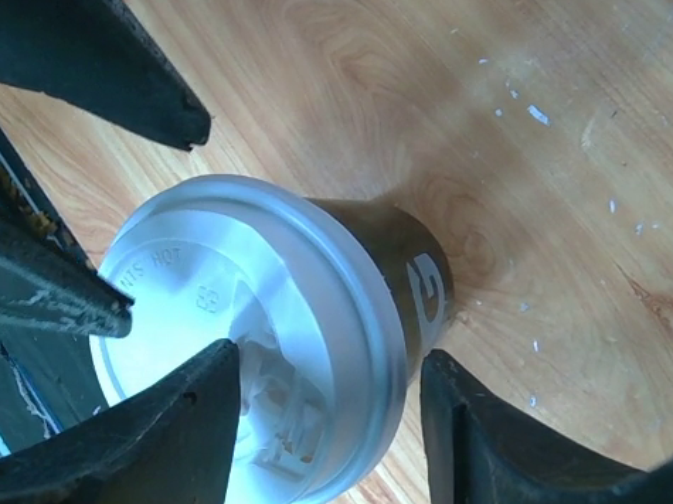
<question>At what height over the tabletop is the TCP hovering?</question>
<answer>The tips are 89 mm up.</answer>
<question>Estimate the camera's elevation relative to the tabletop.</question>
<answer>It's 213 mm up.</answer>
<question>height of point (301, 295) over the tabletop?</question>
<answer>It's 104 mm up.</answer>
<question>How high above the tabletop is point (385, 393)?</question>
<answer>It's 94 mm up.</answer>
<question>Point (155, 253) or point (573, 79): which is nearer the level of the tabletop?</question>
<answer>It's point (573, 79).</answer>
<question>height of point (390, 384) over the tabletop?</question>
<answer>Its height is 93 mm.</answer>
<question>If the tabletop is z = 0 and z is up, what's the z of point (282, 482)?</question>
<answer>Its height is 108 mm.</answer>
